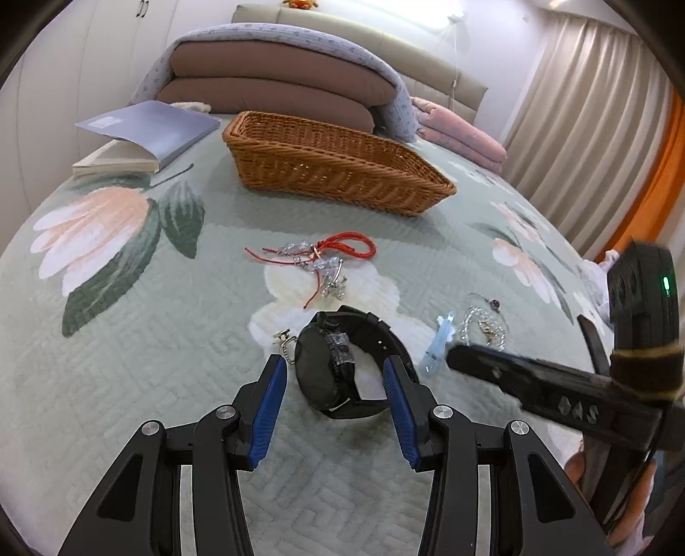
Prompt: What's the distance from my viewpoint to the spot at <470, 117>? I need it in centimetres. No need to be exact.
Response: 153 cm

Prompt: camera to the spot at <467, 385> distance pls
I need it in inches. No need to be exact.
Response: 7 in

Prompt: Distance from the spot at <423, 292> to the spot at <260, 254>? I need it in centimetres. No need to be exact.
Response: 15 cm

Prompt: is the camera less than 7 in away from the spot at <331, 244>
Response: no

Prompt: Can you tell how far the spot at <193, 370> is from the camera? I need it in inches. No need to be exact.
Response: 5 in

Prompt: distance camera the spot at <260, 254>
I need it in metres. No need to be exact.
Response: 0.20 m

